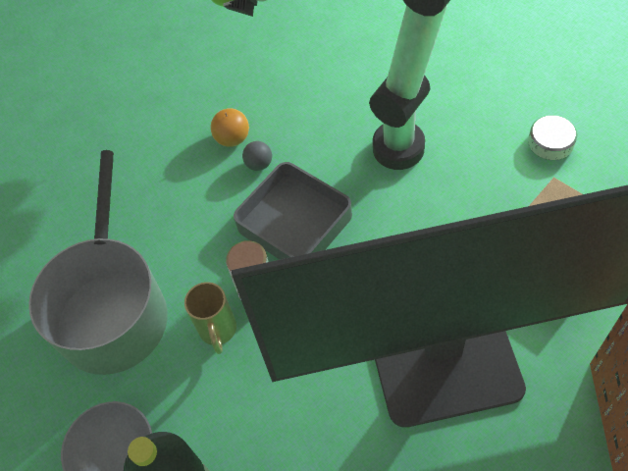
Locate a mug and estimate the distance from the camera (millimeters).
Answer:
(207,305), 1273 millimeters

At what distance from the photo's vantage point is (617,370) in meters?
1.063

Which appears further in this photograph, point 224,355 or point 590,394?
point 224,355

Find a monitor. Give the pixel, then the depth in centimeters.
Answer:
(441,301), 99.1 centimeters

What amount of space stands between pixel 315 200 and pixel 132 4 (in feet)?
2.306

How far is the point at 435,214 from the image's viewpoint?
136.4cm

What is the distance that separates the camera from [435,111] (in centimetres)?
148.6

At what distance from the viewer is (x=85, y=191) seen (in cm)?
145.5

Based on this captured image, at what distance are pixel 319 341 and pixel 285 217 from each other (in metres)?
0.407

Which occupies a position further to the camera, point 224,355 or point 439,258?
point 224,355

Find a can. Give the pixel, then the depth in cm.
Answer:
[552,137], 138.6 cm

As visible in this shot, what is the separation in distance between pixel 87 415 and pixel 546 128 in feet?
3.120

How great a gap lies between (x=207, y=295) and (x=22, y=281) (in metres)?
0.373

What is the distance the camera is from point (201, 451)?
1.176 meters

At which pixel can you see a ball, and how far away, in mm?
[257,155], 1402 mm

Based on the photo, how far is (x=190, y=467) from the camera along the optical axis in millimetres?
929

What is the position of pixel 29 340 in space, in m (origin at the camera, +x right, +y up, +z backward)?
(-0.492, -0.181, -1.301)

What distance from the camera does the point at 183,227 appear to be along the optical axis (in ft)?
4.575

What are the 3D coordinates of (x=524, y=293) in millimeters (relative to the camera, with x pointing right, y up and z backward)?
(287, -80, -1023)

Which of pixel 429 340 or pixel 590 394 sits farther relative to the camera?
pixel 590 394

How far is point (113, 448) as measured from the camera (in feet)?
3.890
